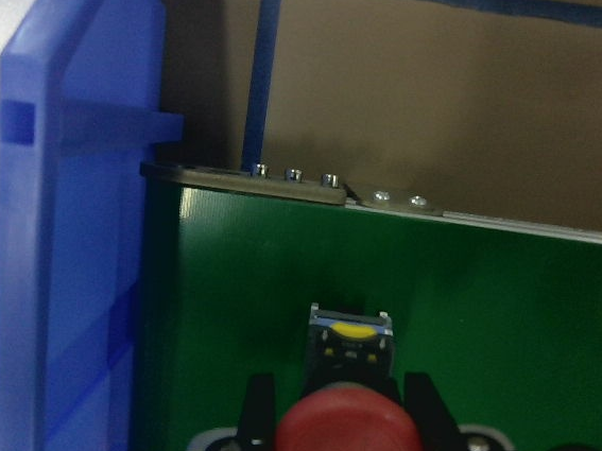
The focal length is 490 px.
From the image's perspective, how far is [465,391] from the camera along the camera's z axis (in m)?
0.202

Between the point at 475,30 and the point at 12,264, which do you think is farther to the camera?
the point at 475,30

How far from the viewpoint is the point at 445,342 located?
0.199 m

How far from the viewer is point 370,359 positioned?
6.22 inches

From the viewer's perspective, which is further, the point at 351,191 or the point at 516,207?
the point at 516,207

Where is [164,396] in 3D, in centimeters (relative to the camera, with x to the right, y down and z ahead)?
(-5.7, 7.1, 20.3)

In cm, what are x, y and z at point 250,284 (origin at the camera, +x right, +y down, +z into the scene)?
(-2.0, 2.4, 19.5)

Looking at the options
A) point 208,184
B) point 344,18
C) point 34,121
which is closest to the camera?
point 34,121

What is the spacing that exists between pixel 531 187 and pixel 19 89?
0.770 feet

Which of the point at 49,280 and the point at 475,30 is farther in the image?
the point at 475,30

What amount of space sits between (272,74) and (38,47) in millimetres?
143

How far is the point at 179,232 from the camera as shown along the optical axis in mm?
191

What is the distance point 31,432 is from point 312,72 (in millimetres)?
193

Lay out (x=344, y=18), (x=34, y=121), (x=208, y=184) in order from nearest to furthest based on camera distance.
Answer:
(x=34, y=121) → (x=208, y=184) → (x=344, y=18)

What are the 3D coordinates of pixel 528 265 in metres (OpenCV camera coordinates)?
(0.089, 0.016, 0.192)

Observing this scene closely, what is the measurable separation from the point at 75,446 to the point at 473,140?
22.1 cm

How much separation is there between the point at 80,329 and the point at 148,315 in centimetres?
3.8

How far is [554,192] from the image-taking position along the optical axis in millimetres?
258

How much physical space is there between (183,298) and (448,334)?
107mm

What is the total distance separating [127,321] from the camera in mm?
199

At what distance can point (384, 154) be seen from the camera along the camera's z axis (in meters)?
0.255

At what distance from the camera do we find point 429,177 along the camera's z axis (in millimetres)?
257

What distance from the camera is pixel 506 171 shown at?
256 mm
